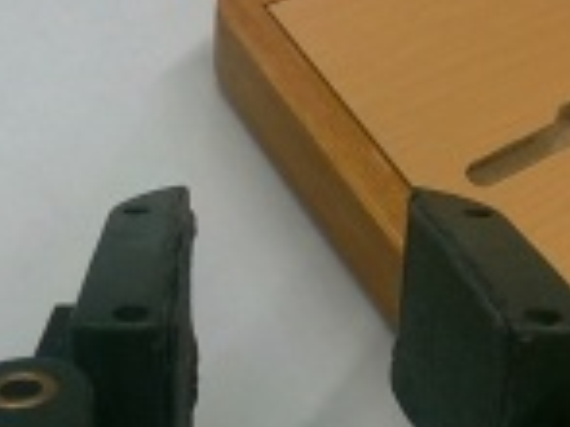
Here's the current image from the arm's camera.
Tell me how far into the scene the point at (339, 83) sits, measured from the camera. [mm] Roughly 157 mm from the viewpoint.
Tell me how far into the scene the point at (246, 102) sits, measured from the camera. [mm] Roughly 168 mm from the viewpoint.
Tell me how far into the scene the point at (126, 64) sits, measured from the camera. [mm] Roughly 181 mm from the viewpoint.
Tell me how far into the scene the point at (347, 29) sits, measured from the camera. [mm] Roughly 164 mm from the viewpoint.
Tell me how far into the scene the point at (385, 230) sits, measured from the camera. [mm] Roughly 134 mm from the viewpoint.
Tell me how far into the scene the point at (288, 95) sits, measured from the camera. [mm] Roughly 155 mm from the viewpoint.
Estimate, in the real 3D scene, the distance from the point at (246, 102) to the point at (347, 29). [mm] Close to 24 mm.
